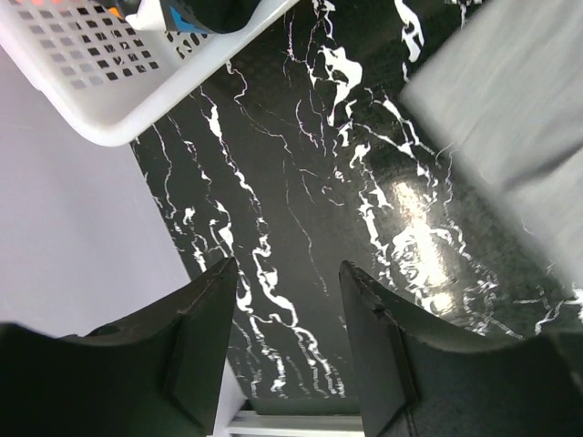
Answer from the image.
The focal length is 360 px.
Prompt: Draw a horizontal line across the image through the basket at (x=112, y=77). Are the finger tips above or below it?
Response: below

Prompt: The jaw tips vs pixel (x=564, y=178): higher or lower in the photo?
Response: lower

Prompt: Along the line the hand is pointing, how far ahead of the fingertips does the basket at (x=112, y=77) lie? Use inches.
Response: 6.8

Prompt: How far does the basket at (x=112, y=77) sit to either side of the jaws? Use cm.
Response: left: 13.6

